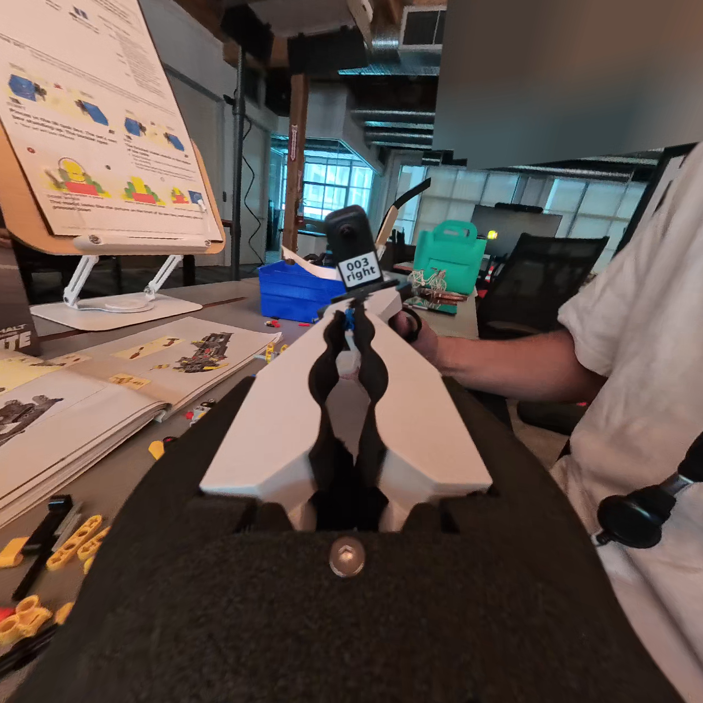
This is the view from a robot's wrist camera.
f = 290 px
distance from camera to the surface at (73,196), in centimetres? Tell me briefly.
Roughly 39.4 cm from the viewpoint.
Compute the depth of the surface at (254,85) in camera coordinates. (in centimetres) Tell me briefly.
It's roughly 470.9 cm from the lens.
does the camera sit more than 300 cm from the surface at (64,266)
No
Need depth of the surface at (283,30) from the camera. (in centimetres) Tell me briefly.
It's about 76.3 cm away.
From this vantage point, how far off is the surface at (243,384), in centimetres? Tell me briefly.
Roughly 9.3 cm from the viewpoint.
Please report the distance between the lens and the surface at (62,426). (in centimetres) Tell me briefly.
I'd estimate 24.5 cm.
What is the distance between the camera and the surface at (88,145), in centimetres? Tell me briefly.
Close to 41.8 cm.
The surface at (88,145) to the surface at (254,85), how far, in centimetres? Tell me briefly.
Best guess: 595.8 cm.
